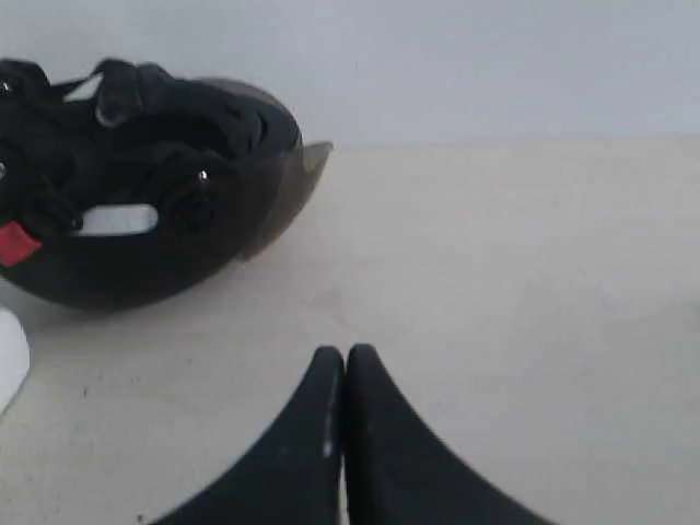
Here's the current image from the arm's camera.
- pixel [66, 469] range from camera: 313 millimetres
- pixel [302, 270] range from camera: 467 millimetres
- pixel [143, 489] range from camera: 300 millimetres
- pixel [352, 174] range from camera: 624 millimetres
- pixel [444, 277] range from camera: 448 millimetres
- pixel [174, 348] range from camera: 394 millimetres
